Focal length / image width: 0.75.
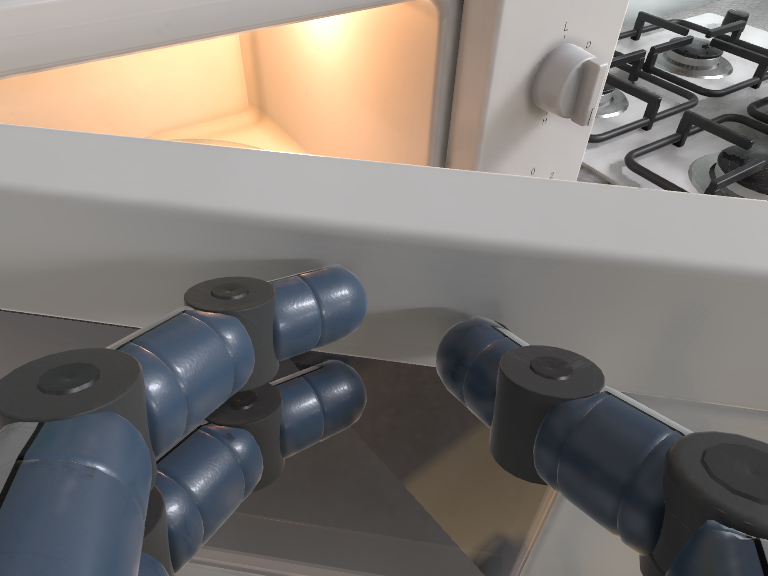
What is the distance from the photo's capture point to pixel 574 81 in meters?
0.34

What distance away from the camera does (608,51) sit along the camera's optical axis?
37.3cm

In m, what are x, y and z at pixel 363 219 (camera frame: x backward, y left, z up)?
(-0.122, 0.004, 0.014)

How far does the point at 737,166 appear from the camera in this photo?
60.0cm

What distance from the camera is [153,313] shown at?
0.15m

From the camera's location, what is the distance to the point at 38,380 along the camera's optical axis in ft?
0.24

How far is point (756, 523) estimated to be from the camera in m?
0.07

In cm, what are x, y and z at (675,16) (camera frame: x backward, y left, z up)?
(-103.1, -51.8, 48.3)

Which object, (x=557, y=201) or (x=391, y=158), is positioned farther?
(x=391, y=158)

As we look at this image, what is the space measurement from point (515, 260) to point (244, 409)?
0.06m

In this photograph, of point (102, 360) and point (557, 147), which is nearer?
point (102, 360)

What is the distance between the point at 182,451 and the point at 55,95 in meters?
0.52

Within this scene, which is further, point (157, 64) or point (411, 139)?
point (157, 64)

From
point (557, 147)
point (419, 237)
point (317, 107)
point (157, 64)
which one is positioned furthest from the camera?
point (157, 64)

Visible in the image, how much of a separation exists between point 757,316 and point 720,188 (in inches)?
19.96

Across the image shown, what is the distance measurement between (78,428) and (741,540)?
7.7cm

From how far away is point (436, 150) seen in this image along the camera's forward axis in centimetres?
38.3

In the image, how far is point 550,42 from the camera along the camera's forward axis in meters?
0.34

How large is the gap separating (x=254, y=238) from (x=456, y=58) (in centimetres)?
26.3

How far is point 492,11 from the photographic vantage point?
1.006 ft

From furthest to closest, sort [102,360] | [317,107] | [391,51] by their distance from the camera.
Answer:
[317,107]
[391,51]
[102,360]

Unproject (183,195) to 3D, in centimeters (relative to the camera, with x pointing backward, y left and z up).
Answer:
(-12.7, 4.4, 2.0)

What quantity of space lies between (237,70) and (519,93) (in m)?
0.34
